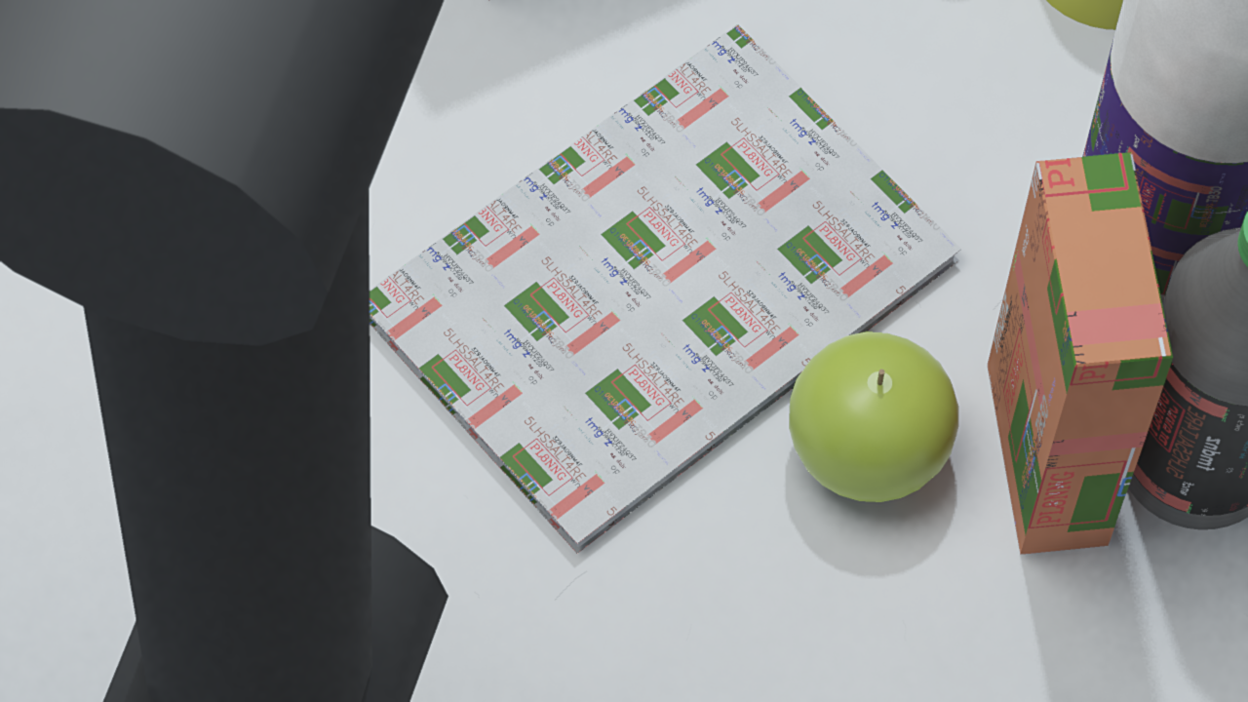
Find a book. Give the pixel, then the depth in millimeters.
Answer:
(656,285), 1546 millimeters

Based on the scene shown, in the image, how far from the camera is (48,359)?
1.539 metres

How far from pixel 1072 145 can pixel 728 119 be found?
0.153m

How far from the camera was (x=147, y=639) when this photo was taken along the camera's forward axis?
1185 mm

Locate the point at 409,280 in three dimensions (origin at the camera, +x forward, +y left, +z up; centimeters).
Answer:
(154.5, 9.2, 3.0)

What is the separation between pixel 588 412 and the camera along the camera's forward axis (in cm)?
151.9

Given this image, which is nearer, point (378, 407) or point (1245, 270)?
point (1245, 270)

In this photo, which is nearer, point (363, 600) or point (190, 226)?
point (190, 226)

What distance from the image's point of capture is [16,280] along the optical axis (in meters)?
1.555

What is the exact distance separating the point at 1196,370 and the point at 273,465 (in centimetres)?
49.6

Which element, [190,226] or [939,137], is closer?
[190,226]

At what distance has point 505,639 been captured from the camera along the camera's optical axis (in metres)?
1.485

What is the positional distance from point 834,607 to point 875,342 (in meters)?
0.112

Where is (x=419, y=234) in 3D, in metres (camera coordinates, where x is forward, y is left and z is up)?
(1.568, 0.089, 0.051)

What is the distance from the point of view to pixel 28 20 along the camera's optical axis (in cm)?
82.6

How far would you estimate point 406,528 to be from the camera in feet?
4.943

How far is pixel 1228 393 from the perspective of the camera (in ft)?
4.586

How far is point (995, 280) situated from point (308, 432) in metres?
0.610
